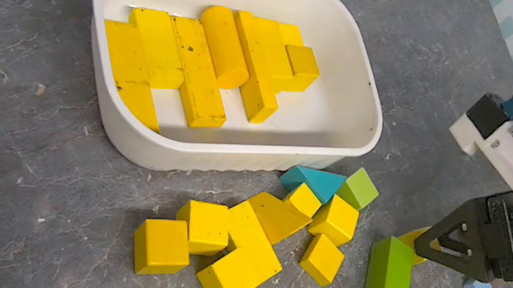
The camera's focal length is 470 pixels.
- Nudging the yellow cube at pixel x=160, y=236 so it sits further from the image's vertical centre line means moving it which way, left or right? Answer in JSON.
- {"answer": "left"}
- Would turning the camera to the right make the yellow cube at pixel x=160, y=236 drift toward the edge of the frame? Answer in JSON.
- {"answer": "yes"}
